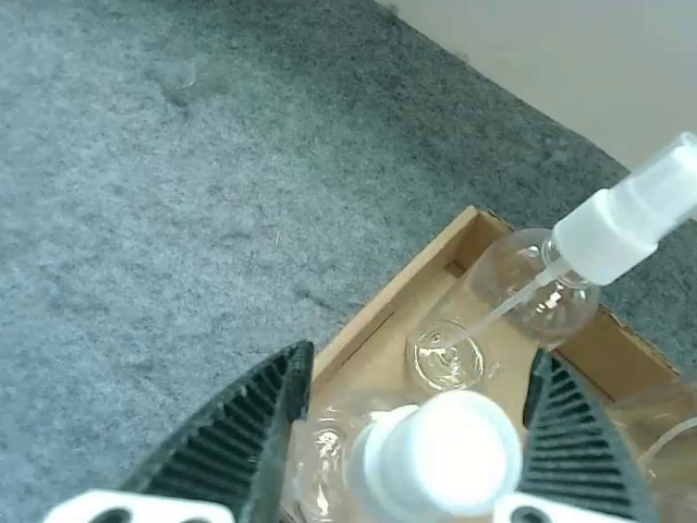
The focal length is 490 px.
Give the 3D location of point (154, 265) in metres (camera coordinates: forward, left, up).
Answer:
(0.225, 0.094, -0.002)

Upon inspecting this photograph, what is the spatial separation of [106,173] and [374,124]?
153mm

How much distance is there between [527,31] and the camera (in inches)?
12.56

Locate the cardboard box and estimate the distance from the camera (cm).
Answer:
(382, 301), 19.7 cm

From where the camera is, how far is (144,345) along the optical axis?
207 millimetres

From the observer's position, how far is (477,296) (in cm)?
18.0

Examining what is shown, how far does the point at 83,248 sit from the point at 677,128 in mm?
339

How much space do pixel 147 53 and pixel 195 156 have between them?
3.13 inches

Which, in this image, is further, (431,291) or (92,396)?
(431,291)

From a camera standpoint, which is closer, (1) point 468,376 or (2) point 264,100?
(1) point 468,376

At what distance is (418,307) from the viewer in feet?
0.80

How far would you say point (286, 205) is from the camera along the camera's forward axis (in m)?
0.26

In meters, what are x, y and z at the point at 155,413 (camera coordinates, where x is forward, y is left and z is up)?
(0.195, 0.081, -0.060)

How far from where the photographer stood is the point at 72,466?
0.18m

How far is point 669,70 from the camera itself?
285 mm

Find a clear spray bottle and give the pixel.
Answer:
(327,464)

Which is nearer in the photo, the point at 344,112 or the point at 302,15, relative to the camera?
the point at 344,112

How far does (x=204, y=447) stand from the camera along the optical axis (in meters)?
0.09

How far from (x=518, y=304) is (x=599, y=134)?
228 mm
